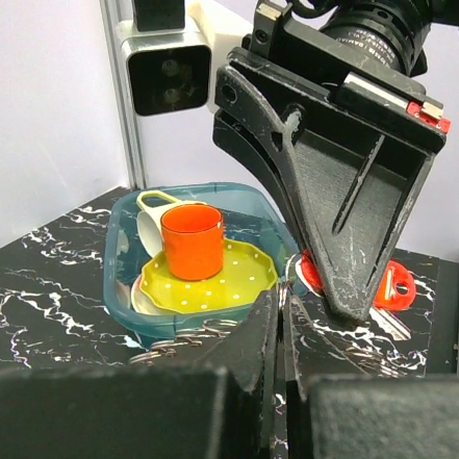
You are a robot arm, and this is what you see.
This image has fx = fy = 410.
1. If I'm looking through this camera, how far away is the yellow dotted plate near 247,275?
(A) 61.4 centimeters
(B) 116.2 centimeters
A
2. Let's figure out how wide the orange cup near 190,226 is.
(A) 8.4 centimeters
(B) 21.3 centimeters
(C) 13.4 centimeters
A
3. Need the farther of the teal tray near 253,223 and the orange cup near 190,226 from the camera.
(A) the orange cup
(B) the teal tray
B
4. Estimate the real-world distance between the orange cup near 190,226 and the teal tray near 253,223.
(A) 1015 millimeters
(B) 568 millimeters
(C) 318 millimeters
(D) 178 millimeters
D
